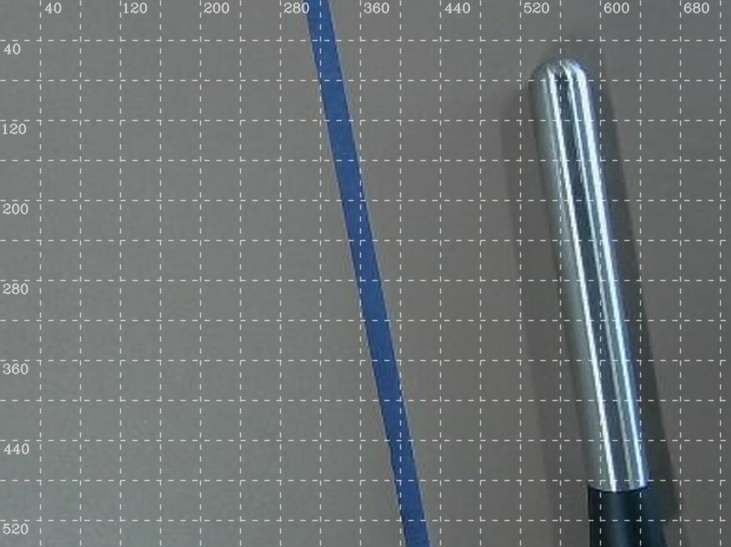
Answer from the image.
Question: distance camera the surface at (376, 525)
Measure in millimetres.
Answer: 376 millimeters

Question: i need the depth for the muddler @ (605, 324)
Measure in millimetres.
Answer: 347 millimeters

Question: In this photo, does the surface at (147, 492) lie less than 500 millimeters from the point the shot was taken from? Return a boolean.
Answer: true

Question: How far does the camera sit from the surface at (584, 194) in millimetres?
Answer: 342 millimeters

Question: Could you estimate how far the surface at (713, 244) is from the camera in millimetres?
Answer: 362 millimeters

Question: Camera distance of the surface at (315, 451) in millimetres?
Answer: 372 millimeters

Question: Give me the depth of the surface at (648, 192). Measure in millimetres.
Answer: 359 millimeters

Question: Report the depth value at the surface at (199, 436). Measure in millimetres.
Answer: 371 millimeters

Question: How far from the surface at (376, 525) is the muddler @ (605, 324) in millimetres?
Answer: 129 millimeters

